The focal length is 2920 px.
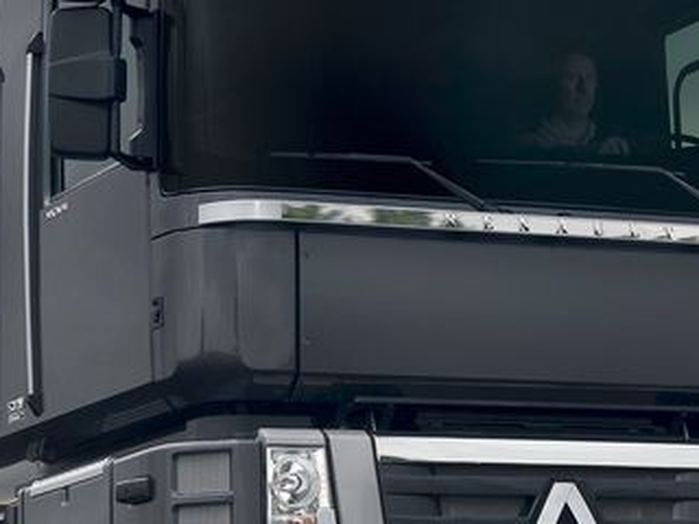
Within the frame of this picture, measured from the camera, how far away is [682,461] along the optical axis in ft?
32.7

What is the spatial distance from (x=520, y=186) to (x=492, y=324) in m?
0.49

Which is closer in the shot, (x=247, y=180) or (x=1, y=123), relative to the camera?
(x=247, y=180)

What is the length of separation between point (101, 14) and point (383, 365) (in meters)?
1.48

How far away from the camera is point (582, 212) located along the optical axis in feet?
32.5

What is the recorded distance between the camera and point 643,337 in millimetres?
9973

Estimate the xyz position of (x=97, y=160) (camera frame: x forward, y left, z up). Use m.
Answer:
(9.88, 0.85, 0.34)

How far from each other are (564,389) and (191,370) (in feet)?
4.27

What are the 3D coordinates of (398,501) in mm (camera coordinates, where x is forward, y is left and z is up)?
(9524, -160, -780)

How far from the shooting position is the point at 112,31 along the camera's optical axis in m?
9.70

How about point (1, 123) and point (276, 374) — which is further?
point (1, 123)

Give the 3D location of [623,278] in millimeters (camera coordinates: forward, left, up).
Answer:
(9954, -934, -56)

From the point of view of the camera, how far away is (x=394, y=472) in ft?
31.2

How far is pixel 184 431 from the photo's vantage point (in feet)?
32.2

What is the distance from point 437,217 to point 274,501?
3.59 feet

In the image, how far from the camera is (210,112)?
9.61m

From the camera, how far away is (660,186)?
10.1 metres

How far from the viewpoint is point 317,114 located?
9.68 metres

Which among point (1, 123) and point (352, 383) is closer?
point (352, 383)

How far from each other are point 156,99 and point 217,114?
0.22m

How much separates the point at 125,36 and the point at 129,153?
0.42 m
